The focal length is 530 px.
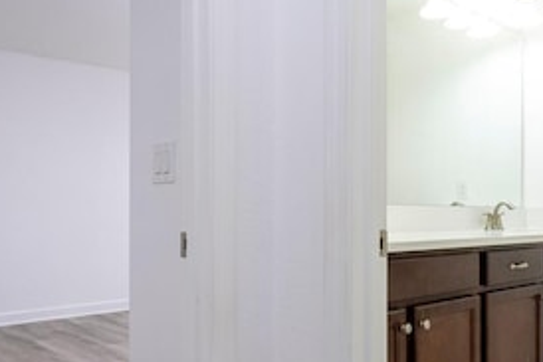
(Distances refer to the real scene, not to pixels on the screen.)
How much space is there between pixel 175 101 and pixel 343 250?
653mm

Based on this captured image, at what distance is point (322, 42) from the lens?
1.05 metres

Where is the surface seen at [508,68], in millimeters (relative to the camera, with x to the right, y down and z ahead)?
(1329, -626, 3073)

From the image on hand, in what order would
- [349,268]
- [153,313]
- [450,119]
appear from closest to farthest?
[349,268]
[153,313]
[450,119]

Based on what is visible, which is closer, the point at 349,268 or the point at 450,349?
the point at 349,268

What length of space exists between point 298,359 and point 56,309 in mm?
4247

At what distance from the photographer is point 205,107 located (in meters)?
1.06

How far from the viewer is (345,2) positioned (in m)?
1.01

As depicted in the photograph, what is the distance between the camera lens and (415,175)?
248 cm

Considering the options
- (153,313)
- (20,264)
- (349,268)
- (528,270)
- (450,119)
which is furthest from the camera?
(20,264)

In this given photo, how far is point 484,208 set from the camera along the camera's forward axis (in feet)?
9.15

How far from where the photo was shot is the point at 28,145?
4.68 metres

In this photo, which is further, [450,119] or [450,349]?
[450,119]

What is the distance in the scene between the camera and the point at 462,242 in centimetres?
170

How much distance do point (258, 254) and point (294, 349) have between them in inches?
8.1

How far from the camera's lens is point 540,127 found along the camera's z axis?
3.03 meters

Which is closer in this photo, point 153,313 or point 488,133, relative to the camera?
point 153,313

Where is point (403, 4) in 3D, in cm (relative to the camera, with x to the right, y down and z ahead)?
(60, -80, 250)

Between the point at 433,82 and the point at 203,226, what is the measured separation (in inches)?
76.5

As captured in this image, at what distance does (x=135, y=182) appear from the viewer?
1.55 m

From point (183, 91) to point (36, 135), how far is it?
410 cm

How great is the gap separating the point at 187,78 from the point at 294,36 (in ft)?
0.77

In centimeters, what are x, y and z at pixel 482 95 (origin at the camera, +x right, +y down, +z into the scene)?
(114, -45, 295)
